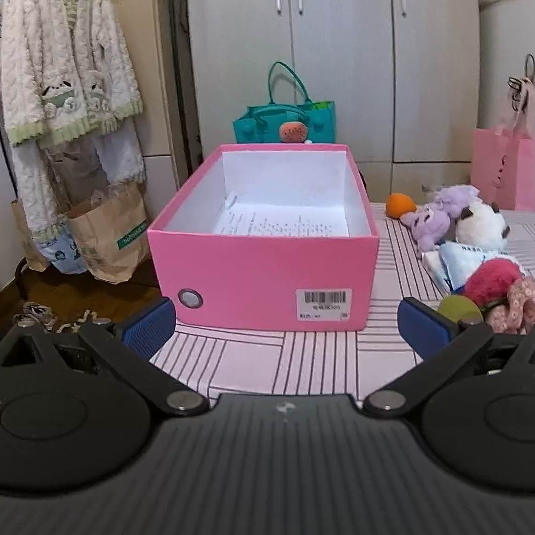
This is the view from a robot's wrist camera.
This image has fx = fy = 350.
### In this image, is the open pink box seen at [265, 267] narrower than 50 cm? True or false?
true

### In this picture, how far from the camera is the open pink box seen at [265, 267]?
30 cm

